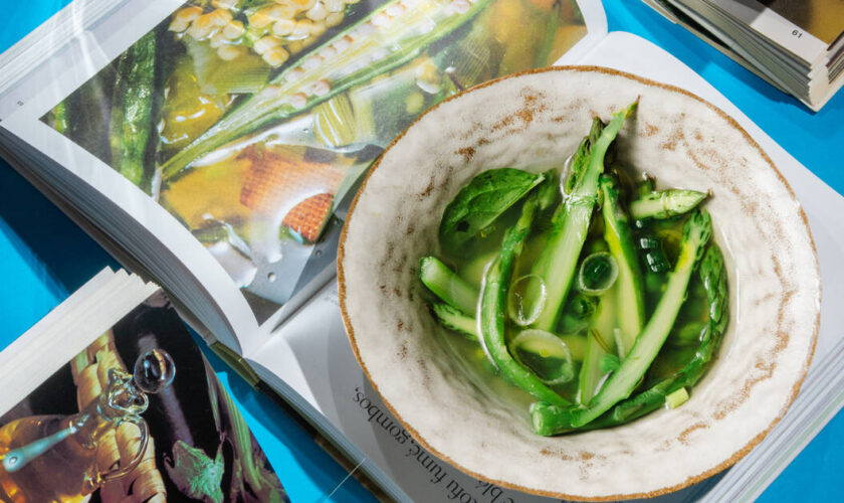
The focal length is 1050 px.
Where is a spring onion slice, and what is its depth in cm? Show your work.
Pixel: (544, 355)
Edge pixels: (515, 336), (574, 377)
Size in pixels = √((574 − 515)² + (377 − 336)²) = 72 px
Actual size ≈ 2.9 cm
Distance = focal length × actual size ÷ size in pixels = 1050 × 2.9 ÷ 72 = 42.3 cm
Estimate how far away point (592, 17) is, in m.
0.524
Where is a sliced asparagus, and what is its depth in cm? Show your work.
Pixel: (574, 216)
Edge pixels: (540, 329), (632, 104)
Size in pixels = √((632 − 540)² + (329 − 104)²) = 243 px
Actual size ≈ 9.8 cm
Distance = focal length × actual size ÷ size in pixels = 1050 × 9.8 ÷ 243 = 42.3 cm
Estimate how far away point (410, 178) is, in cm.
40.8
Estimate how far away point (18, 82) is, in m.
0.484
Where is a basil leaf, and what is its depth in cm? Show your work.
Pixel: (483, 203)
Edge pixels: (439, 236), (525, 171)
Size in pixels = √((525 − 439)² + (236 − 171)²) = 108 px
Actual size ≈ 4.5 cm
Distance = focal length × actual size ÷ size in pixels = 1050 × 4.5 ÷ 108 = 43.8 cm
